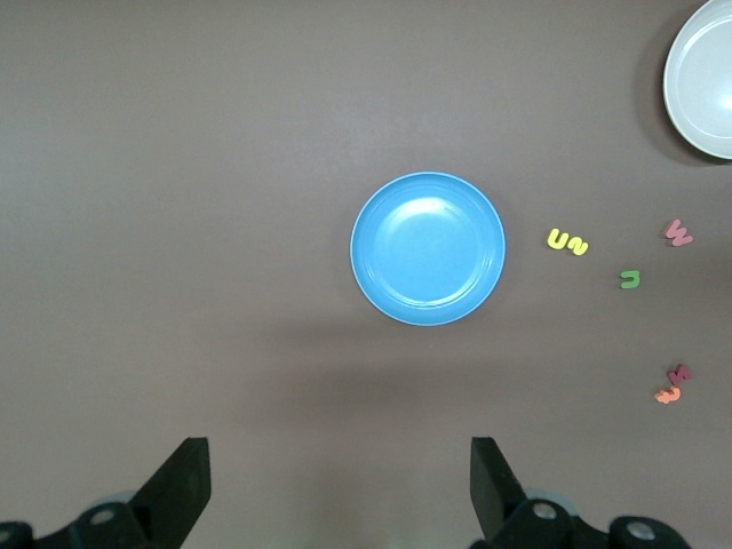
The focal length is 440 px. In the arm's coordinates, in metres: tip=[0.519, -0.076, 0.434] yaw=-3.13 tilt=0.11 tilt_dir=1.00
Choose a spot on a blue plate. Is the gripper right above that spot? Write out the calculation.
Blue plate: pixel (428, 239)
Where the gripper would land: (380, 269)
Gap right in the image ~ 0.063 m
Gap up in the image ~ 0.037 m
Image right, in the arm's axes = (cos(yaw), sin(yaw)) = (cos(-3.13), sin(-3.13)) = (-1.000, -0.012)
Image up, in the arm's axes = (-sin(yaw), cos(yaw)) = (0.012, -1.000)
Move = gap right * image right + gap up * image up = 0.063 * (-1.000, -0.012) + 0.037 * (0.012, -1.000) = (-0.063, -0.038) m
Goal = tip + move = (0.519, -0.076) + (-0.063, -0.038) = (0.456, -0.114) m
Length of the move = sqrt((-0.063)**2 + (-0.038)**2) = 0.074 m
Lined up (within 0.02 m)? 0.074 >= 0.02, so no
